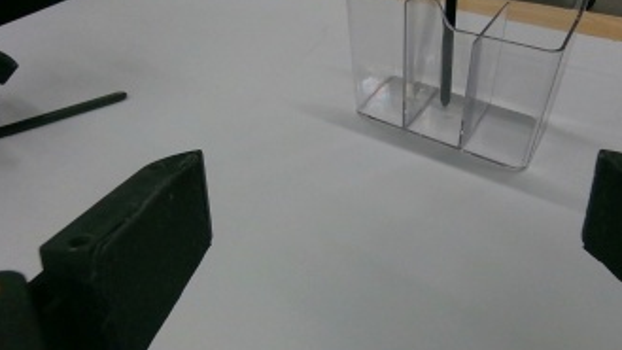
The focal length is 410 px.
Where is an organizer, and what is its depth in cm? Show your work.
Location: (475, 122)
Endpoints: (348, 5), (559, 77)
Span in the image = sqrt((559 - 348)^2 + (77 - 5)^2) = 223 px
True span: about 12.6 cm
Distance = focal length * true span / span in the image = 410 * 12.6 / 223 = 23.2 cm
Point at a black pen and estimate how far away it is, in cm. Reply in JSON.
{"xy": [51, 116], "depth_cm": 32.5}
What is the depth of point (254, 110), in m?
0.32
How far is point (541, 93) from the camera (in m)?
0.21
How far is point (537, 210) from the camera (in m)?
0.23
